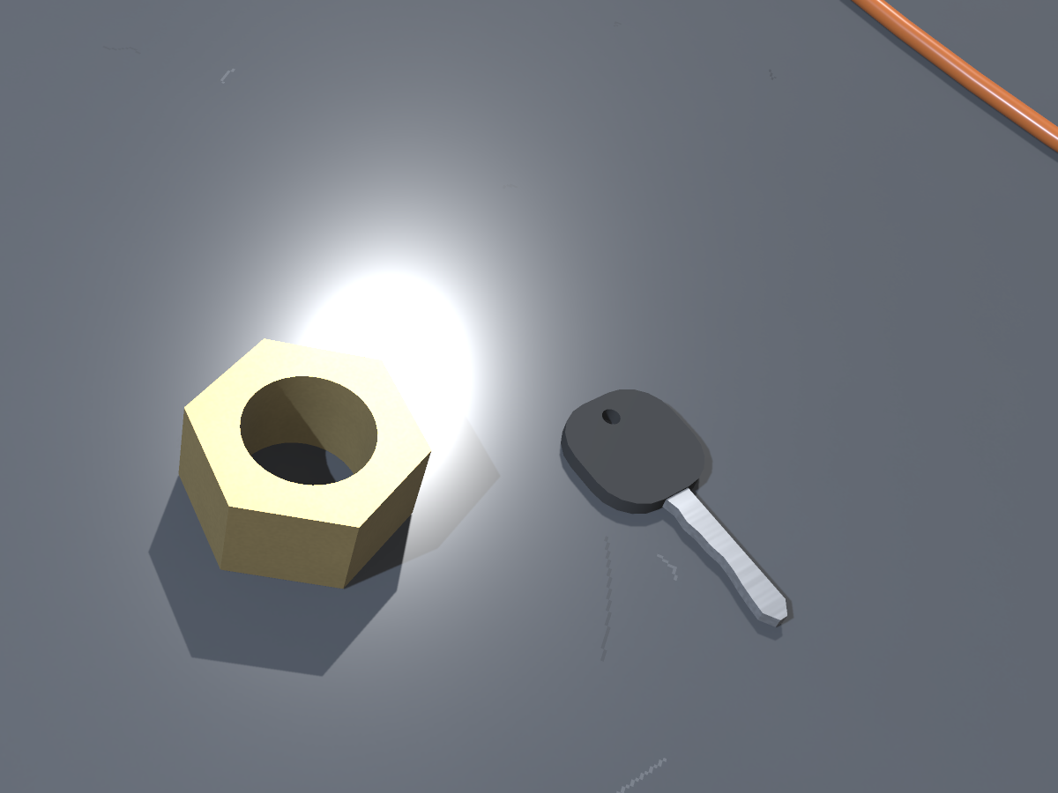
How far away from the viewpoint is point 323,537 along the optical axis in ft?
0.81

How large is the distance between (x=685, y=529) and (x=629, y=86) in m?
0.14

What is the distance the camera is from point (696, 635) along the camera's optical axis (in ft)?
0.89

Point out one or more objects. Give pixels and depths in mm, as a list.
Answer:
- nut (312, 413): 272 mm

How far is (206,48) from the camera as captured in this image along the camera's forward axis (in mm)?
346

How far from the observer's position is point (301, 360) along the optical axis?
265 mm

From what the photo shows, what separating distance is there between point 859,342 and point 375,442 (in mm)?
130

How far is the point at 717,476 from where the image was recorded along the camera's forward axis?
0.979 ft

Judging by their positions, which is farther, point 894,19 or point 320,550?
point 894,19

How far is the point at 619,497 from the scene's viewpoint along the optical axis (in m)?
0.28

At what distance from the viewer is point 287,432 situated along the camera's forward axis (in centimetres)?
27.5

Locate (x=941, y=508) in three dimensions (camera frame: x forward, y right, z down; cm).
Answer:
(30.8, 8.9, 2.4)

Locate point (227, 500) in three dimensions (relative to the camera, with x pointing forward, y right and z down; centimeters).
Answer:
(24.2, -5.1, 1.8)

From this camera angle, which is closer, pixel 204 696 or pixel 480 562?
pixel 204 696

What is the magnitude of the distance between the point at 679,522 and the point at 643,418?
25mm

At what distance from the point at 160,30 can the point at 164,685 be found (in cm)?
17.6

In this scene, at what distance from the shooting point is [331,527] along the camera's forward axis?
24.5 centimetres

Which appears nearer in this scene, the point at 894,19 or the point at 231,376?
the point at 231,376
